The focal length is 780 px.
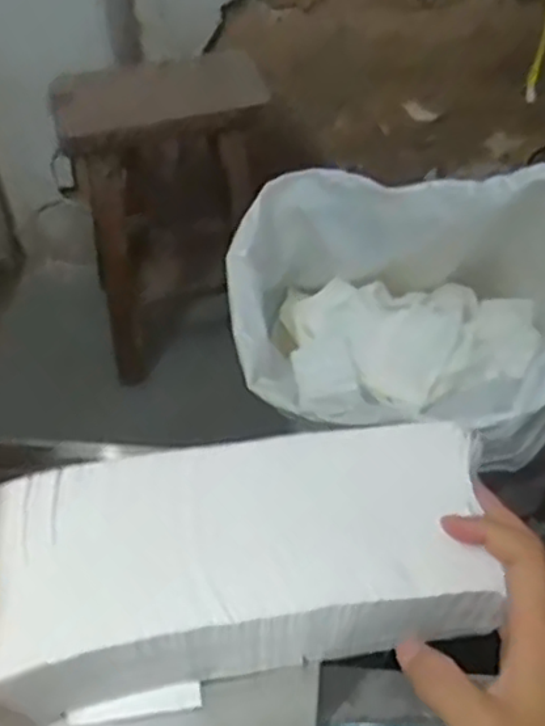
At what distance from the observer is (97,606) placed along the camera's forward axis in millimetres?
347

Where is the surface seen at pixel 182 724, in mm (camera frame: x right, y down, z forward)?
(-45, 179, 377)

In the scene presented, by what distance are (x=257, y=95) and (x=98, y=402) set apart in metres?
0.819

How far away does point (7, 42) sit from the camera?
152.1cm

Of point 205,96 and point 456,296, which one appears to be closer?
point 456,296

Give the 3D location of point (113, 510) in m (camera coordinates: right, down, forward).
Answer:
(-0.078, 0.072, 0.379)

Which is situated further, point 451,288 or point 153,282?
point 153,282

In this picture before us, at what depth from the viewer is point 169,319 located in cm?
147.1

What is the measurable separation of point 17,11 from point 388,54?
0.676 m

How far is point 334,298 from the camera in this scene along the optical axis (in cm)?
98.2

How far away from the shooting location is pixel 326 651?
1.281 feet

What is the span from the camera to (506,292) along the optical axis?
1.008 m

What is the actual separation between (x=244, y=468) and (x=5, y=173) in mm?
1364

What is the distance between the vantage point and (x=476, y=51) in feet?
4.746

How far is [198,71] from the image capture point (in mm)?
1372

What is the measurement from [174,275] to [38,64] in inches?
20.81

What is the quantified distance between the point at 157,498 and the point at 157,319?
1105mm

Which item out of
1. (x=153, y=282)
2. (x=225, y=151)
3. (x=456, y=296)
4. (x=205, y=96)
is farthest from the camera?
(x=153, y=282)

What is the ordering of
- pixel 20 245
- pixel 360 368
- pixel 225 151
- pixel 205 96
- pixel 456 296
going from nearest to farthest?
pixel 360 368 < pixel 456 296 < pixel 225 151 < pixel 205 96 < pixel 20 245

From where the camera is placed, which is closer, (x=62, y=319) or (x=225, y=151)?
(x=225, y=151)

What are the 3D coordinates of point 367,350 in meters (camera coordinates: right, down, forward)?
(0.108, -0.013, 0.893)

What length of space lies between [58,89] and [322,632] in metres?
1.084

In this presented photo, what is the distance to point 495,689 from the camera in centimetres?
33.1
